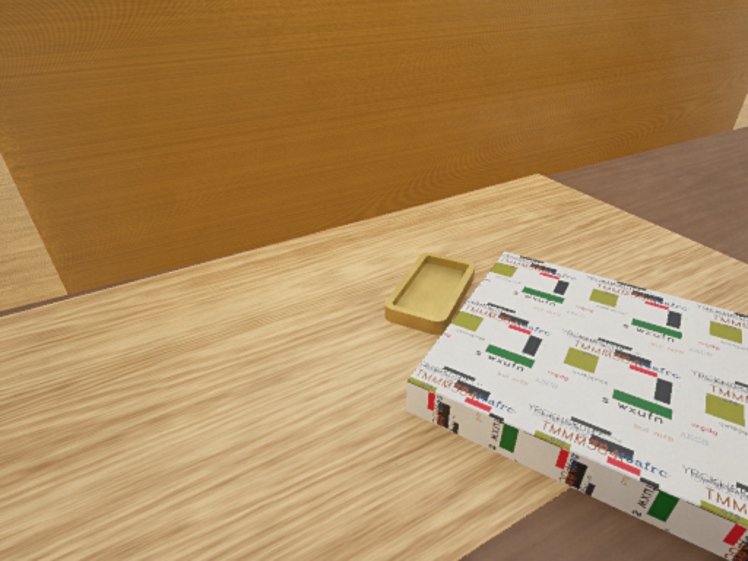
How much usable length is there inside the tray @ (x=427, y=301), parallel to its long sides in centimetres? 9
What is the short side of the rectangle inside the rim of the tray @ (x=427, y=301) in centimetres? 4
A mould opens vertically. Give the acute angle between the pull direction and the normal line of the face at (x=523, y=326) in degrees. 0
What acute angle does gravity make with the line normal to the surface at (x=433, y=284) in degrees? 0
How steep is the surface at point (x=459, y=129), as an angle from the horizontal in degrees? 90
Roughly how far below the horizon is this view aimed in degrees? 34
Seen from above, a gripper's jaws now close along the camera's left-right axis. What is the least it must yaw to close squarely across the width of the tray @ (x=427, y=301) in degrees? 26
